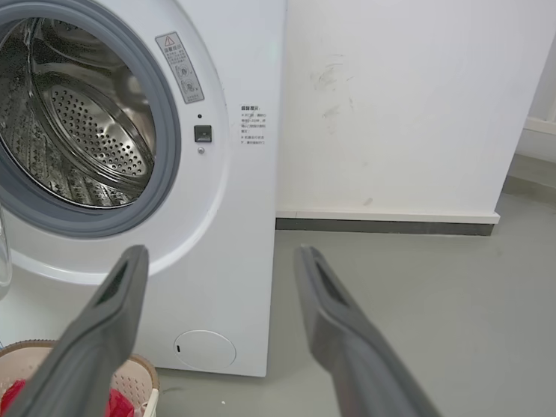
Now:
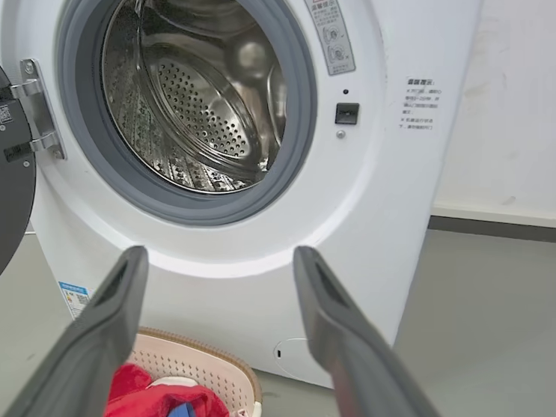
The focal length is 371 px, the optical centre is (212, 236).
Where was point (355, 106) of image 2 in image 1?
[208, 127]
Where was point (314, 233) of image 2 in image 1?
[191, 238]
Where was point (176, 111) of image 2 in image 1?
[73, 134]
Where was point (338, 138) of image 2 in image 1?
[199, 154]
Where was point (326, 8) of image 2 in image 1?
[175, 51]
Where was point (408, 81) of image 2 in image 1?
[242, 107]
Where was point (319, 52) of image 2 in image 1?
[175, 85]
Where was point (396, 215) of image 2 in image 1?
[251, 213]
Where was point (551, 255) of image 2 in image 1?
[405, 245]
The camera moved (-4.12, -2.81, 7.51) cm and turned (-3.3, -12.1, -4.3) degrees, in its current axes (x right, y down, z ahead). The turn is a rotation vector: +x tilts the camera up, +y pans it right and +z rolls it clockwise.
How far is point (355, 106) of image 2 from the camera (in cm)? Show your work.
Match in image 1: (208, 127)
Lens distortion: small
Corrected for the turn = (208, 127) rotated by (3.3, 12.1, 4.3) degrees = (297, 104)
Shift in x = 297 − 355 = -58 px
Pixels from centre = 297 − 212 = 85 px
Depth = (focal length × move right − pixels from centre × move ahead) ÷ shift = (371 × (-4.12) − 85 × 7.51) ÷ (-58) = (-1528.52 − 638.35) ÷ (-58) = -2166.87 ÷ (-58) = 37.4 cm
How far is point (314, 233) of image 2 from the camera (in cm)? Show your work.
Match in image 1: (191, 238)
Lens distortion: small
Corrected for the turn = (191, 238) rotated by (3.3, 12.1, 4.3) degrees = (271, 218)
Shift in x = 271 − 314 = -43 px
Pixels from centre = 271 − 212 = 59 px
Depth = (focal length × move right − pixels from centre × move ahead) ÷ shift = (371 × (-4.12) − 59 × 7.51) ÷ (-43) = (-1528.52 − 443.09) ÷ (-43) = -1971.61 ÷ (-43) = 45.9 cm
